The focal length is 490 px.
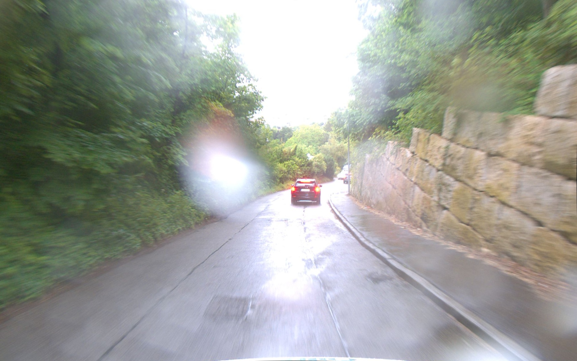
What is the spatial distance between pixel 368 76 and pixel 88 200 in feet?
62.1

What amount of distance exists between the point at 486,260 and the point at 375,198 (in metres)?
13.5

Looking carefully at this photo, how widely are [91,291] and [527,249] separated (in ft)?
20.5

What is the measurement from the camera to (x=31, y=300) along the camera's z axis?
18.6 feet

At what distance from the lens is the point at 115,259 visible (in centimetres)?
843

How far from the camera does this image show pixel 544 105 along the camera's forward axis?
7.19m

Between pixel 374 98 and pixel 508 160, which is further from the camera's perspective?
pixel 374 98

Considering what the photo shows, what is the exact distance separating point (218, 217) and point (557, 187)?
45.9 ft

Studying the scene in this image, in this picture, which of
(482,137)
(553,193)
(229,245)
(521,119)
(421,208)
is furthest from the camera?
(421,208)

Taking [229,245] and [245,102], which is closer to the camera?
[229,245]

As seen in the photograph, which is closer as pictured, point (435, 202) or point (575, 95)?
point (575, 95)

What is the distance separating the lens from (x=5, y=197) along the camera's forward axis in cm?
696

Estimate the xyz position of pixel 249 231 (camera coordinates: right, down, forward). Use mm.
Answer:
(-1282, 1498, 14225)

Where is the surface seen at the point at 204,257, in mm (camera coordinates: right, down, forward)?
(-1681, 1455, 9236)

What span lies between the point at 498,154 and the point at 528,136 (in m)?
1.03

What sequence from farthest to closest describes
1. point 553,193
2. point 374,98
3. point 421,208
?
point 374,98
point 421,208
point 553,193

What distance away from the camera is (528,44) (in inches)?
353

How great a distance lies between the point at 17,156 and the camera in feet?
27.8

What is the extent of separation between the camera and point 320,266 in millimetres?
8790

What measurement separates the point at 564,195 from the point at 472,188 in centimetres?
304

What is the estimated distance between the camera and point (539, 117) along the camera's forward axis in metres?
7.31

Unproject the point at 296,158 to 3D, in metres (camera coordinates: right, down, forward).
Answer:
(0.41, -2.30, 61.80)

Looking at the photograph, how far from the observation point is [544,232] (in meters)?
6.86
